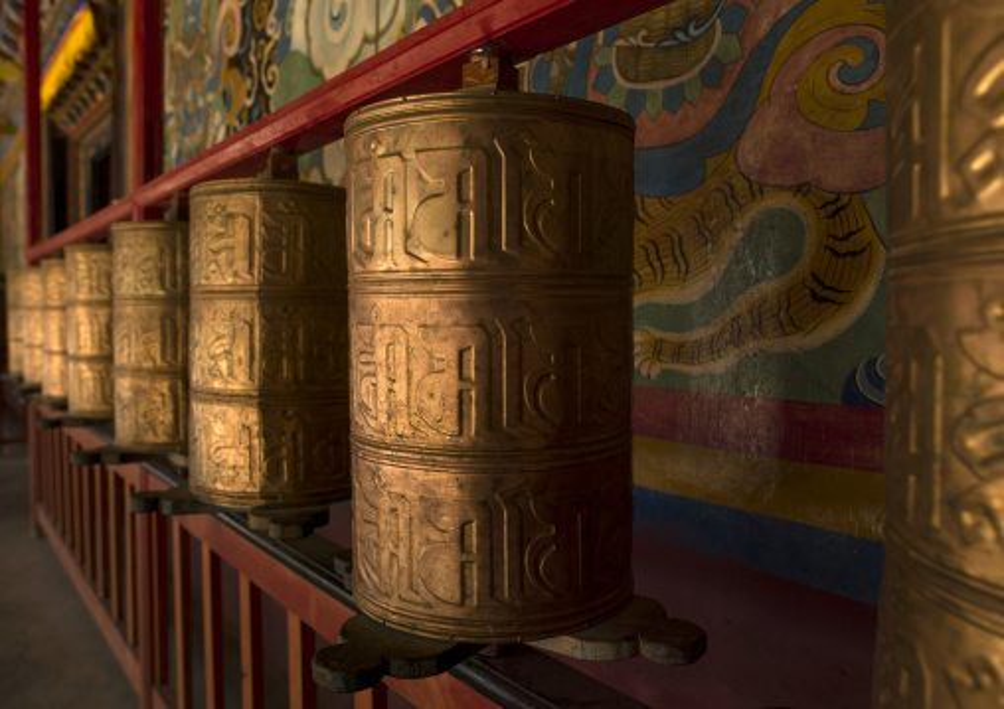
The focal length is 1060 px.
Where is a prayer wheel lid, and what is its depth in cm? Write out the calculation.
Position in the image: (485, 105)
Edges: (346, 119), (627, 113)
Size in the image = sqrt((627 - 346)**2 + (119 - 113)**2) = 281 px
Physical size ~ 28.8 cm
Distance from the camera = focal length * physical size / size in the image = 1060 * 28.8 / 281 = 108.6 cm
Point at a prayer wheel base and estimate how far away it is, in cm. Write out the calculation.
Position in the image: (439, 656)
Edges: (313, 664), (704, 632)
Size in the image = sqrt((704 - 313)**2 + (664 - 632)**2) = 392 px
Physical size ~ 42.1 cm
Distance from the camera = focal length * physical size / size in the image = 1060 * 42.1 / 392 = 113.8 cm
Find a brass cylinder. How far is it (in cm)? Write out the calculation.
Position in the image: (489, 364)
Edges: (489, 91), (493, 640)
Size in the image = sqrt((493 - 489)**2 + (640 - 91)**2) = 549 px
Physical size ~ 57.7 cm
Distance from the camera = focal length * physical size / size in the image = 1060 * 57.7 / 549 = 111.4 cm
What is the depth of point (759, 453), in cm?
138.3
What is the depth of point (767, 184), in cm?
135.7
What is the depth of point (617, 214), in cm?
115.3
